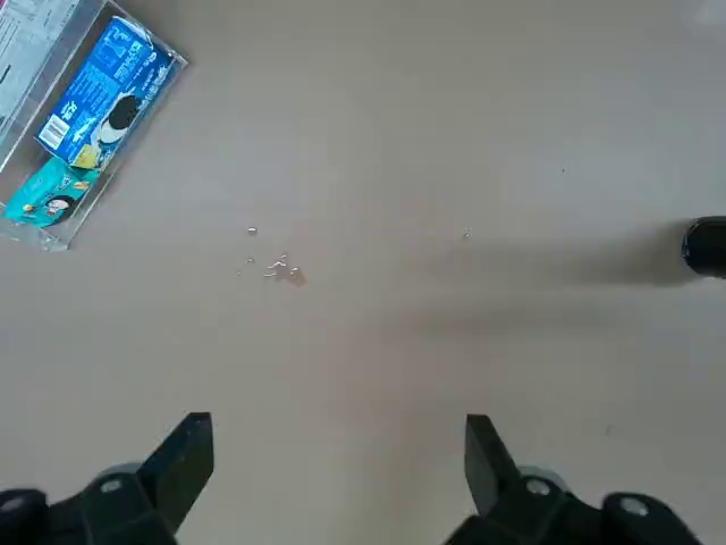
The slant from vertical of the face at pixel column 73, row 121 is 88 degrees.
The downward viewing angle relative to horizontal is 82 degrees.
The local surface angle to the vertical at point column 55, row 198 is 28 degrees.
